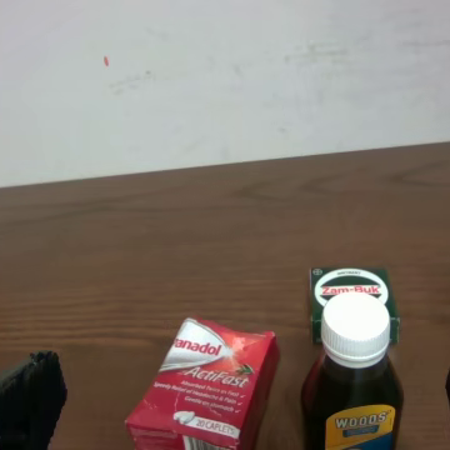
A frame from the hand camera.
Tell me the distance from the viewpoint to the white cap. Answer: 17.7 cm
In the real world, how wide is the white cap? Answer: 2.9 cm
In this picture, how far from the camera is the red Panadol box at (199, 411)? Answer: 23.5 cm
